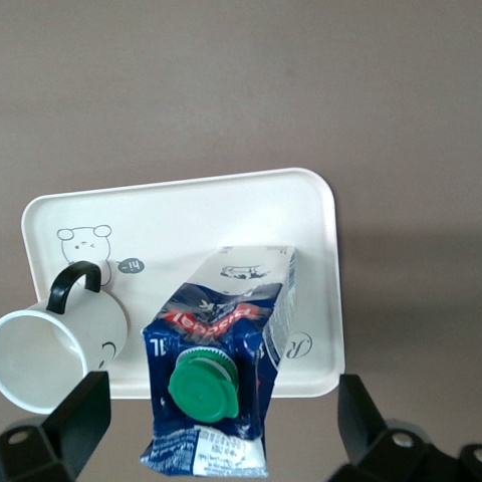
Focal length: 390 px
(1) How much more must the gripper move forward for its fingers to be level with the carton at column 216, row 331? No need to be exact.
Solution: 3 centimetres more.
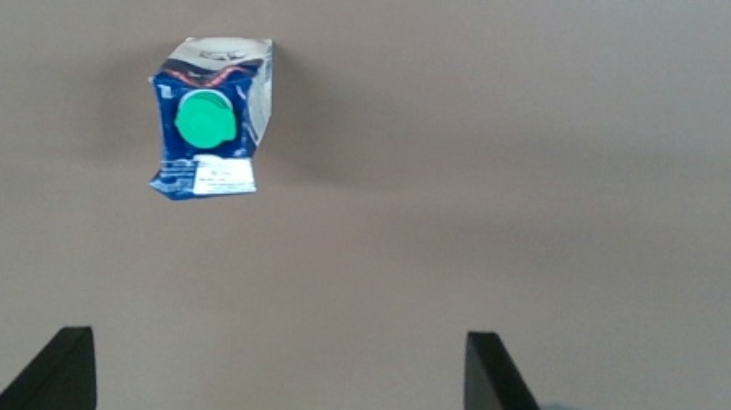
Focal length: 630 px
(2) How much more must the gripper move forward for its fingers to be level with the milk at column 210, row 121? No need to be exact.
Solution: 18 centimetres more.
